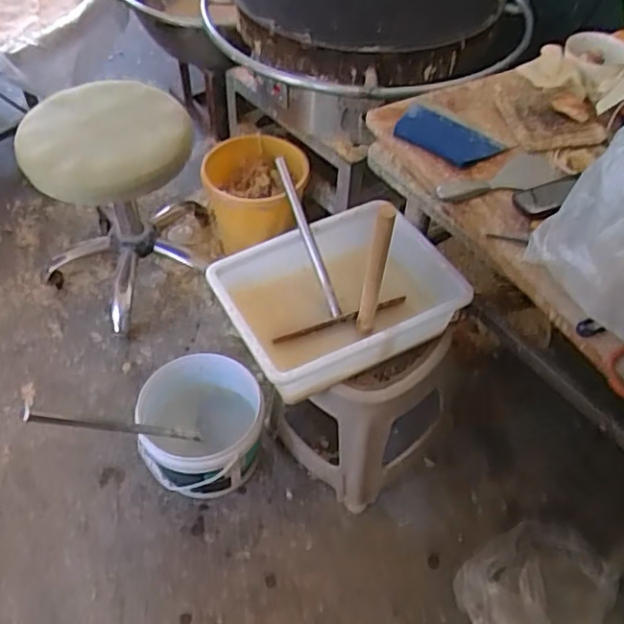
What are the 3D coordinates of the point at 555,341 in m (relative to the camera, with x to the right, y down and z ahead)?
(0.517, 0.062, 1.356)

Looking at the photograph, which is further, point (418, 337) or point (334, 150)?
point (334, 150)

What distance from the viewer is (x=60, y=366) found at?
1.42 meters

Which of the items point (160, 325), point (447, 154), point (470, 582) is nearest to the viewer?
point (447, 154)

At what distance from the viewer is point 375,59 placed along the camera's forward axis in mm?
1113

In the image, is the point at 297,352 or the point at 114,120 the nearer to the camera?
the point at 297,352

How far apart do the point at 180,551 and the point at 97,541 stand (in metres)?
0.15

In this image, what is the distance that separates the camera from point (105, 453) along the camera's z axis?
1.29m

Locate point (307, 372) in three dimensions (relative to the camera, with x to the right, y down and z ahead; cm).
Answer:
(-0.6, 8.5, 90.5)

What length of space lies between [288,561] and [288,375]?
45.9 cm

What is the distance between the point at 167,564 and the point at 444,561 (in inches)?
19.70

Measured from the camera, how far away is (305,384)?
0.93 m

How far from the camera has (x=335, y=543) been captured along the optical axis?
46.62 inches

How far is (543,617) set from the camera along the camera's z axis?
41.73 inches

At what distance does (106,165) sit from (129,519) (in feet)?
2.18

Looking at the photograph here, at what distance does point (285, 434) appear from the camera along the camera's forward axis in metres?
1.22

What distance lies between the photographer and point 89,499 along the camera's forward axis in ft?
4.00

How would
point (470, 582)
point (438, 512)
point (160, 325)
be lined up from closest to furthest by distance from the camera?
point (470, 582) < point (438, 512) < point (160, 325)

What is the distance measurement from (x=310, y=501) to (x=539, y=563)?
0.42 meters

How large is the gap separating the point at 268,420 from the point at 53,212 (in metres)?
0.87

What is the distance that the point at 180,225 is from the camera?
1.64 m

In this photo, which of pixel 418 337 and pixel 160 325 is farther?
pixel 160 325

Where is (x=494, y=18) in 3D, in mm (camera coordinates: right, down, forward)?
(329, -527, 1148)
